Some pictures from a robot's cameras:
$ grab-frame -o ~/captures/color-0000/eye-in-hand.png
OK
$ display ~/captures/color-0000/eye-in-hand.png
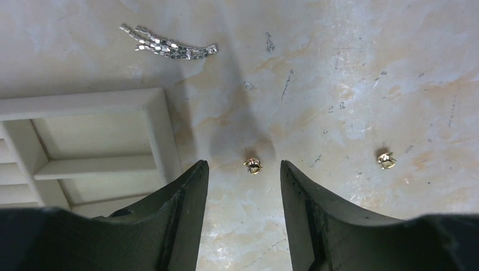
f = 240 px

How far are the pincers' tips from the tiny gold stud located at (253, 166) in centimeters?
My estimate: 1.7 cm.

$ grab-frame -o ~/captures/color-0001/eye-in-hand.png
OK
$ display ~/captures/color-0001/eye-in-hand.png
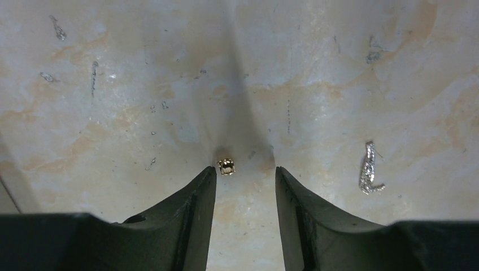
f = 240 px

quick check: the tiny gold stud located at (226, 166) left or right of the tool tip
Left, no doubt.

